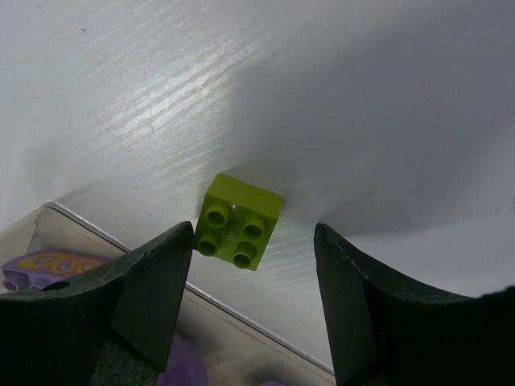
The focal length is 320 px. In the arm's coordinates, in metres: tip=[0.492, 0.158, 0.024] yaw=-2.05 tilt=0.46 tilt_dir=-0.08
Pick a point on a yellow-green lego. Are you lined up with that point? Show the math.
Yellow-green lego: pixel (240, 212)
Spot straight below the gripper: (252, 230)
Error right in the image ≈ -0.002 m
Error up in the image ≈ 0.017 m
Image right, in the arm's axes = (cos(yaw), sin(yaw)) = (cos(-2.05), sin(-2.05)) = (-0.461, -0.887)
Image up, in the arm's axes = (-sin(yaw), cos(yaw)) = (0.887, -0.461)
Move = error right × image right + error up × image up = -0.002 × (-0.461, -0.887) + 0.017 × (0.887, -0.461) = (0.016, -0.006) m
New position = tip + move = (0.492, 0.158) + (0.016, -0.006) = (0.508, 0.152) m
Length of the move = √(0.016² + (-0.006)²) = 0.017 m
Lined up (within 0.02 m)? 0.017 < 0.02, so yes
